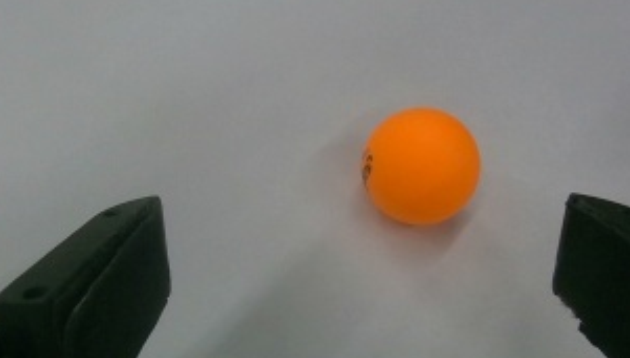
Calculate the distance from the surface at x=608, y=292 to the surface at x=423, y=225. Use cm. Number only.
8.7
Calculate the distance from the surface at x=411, y=120 to the surface at x=365, y=101. Use cm. Number only.
5.9
Calculate the distance from the surface at x=381, y=114 to the surface at x=417, y=289. Use cm. Number only.
8.1
For the surface at x=381, y=114 and the surface at x=411, y=120, how much farther from the camera is the first? Use cm. Number only.
5.3
At what distance from the camera does the surface at x=417, y=289 appear? Use cm. Number only.
15.3
